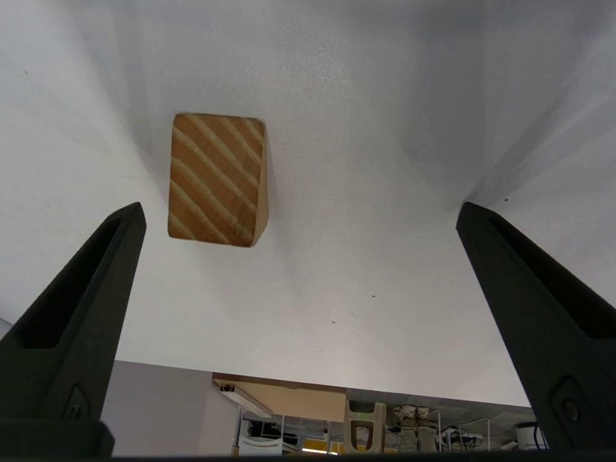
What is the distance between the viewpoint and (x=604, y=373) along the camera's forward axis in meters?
0.070

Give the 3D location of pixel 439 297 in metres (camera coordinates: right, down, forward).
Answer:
(0.057, 0.029, 0.187)

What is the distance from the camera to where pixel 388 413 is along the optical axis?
3.361m

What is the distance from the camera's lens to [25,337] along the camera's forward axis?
7.2 cm

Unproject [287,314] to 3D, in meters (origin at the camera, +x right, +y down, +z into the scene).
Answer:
(-0.012, 0.046, 0.227)

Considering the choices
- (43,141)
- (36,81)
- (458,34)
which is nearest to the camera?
(458,34)

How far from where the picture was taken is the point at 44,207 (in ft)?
0.534

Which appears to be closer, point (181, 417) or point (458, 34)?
point (458, 34)

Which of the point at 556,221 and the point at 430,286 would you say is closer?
the point at 556,221

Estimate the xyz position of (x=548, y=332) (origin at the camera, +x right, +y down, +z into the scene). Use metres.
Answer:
(0.047, 0.020, 0.084)

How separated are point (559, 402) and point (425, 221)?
70 mm

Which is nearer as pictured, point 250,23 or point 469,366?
point 250,23

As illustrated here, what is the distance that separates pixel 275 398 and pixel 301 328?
896 mm

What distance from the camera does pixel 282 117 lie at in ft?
0.363

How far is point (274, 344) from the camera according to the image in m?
0.270

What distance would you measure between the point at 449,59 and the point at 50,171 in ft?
0.439

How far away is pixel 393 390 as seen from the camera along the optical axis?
0.327m

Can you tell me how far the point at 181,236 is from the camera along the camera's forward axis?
0.384 feet

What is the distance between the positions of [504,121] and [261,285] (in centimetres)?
12.9

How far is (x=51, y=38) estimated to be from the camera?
97 mm

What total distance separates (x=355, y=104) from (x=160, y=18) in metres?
0.049

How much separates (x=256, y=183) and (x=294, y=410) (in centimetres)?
116.4

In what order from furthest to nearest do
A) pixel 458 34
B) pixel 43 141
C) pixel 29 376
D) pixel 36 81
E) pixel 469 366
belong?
pixel 469 366
pixel 43 141
pixel 36 81
pixel 458 34
pixel 29 376
